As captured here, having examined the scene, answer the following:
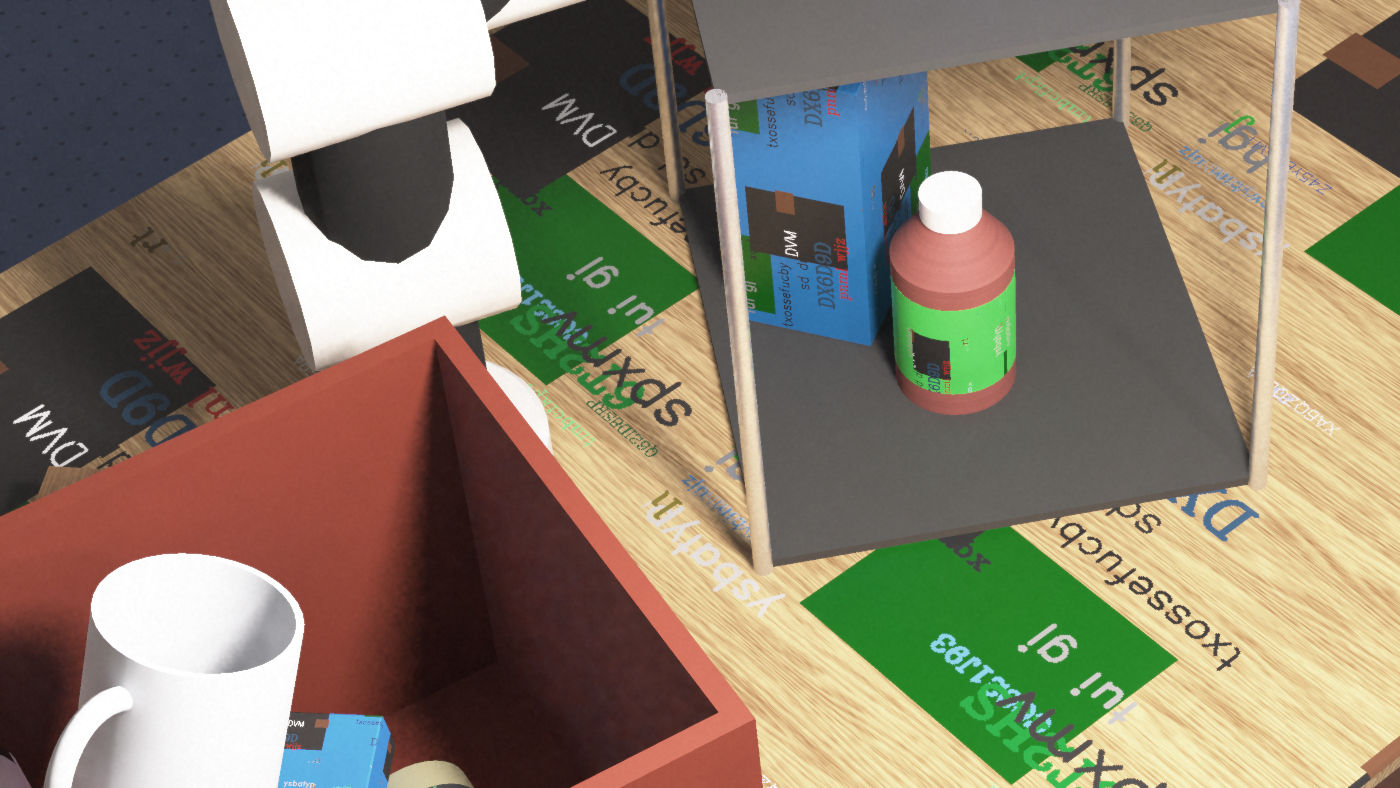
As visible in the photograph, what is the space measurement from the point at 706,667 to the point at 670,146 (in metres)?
0.530

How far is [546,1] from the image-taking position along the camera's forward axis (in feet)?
4.870

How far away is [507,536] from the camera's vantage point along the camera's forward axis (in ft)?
4.638

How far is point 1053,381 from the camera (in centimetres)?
163.0

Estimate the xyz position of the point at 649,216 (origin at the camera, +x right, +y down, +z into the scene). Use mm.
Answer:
(-27, -95, 1745)

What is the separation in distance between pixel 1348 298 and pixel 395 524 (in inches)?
20.69

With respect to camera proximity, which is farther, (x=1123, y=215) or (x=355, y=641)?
(x=1123, y=215)

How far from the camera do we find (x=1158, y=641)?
151.7 cm

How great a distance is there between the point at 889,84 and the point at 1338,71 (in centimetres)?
32.3

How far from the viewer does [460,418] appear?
4.590ft

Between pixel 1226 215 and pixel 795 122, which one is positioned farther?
pixel 1226 215

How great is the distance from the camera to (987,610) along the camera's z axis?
1538 millimetres

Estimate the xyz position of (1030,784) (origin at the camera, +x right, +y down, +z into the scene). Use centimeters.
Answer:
(14.9, 17.6, 146.7)

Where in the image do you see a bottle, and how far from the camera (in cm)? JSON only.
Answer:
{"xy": [953, 300], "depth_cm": 156.2}

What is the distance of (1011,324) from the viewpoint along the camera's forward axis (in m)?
1.598

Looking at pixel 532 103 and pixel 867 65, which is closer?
pixel 867 65

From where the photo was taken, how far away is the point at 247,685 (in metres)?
1.223

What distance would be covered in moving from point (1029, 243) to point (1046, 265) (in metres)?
0.019
